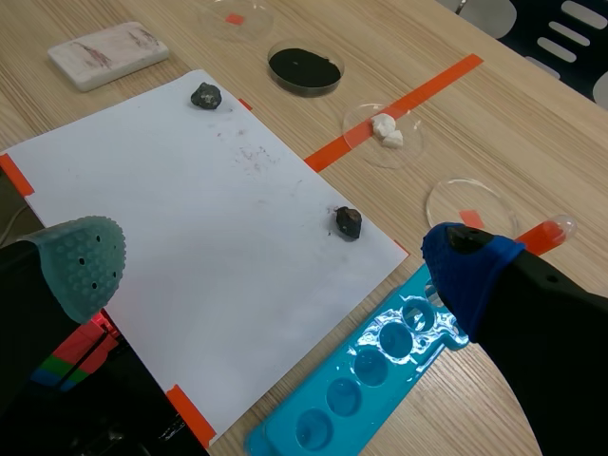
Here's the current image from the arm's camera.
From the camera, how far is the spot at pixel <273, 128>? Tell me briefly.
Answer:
About 380 millimetres from the camera.
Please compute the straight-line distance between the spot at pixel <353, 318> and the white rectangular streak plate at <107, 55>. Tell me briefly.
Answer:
Estimated: 355 millimetres.
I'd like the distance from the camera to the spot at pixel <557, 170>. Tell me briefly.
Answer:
Somewhere near 412 millimetres.
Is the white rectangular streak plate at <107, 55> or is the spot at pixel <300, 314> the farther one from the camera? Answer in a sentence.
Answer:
The white rectangular streak plate at <107, 55> is further away.
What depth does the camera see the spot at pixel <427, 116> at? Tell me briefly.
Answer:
Roughly 425 millimetres from the viewpoint.
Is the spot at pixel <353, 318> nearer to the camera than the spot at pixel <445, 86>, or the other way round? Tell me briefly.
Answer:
Going with the spot at pixel <353, 318>.
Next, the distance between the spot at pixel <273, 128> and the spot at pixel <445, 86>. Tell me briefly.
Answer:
roughly 231 millimetres
